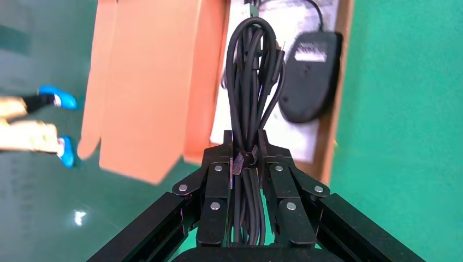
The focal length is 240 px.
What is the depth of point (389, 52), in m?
0.231
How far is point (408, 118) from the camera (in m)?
0.222
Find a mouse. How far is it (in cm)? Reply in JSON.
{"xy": [308, 76], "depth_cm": 26.6}
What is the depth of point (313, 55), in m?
0.265
